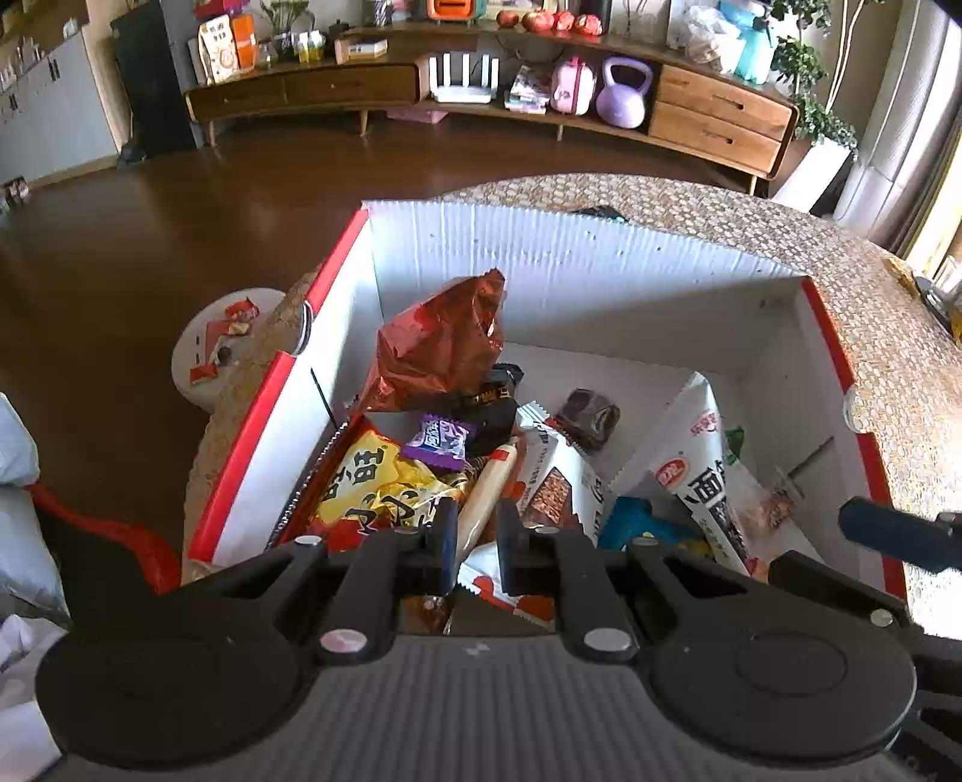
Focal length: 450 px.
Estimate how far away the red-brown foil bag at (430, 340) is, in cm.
22.9
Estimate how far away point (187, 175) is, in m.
1.54
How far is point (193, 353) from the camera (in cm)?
70.7
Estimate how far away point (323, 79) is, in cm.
135.9
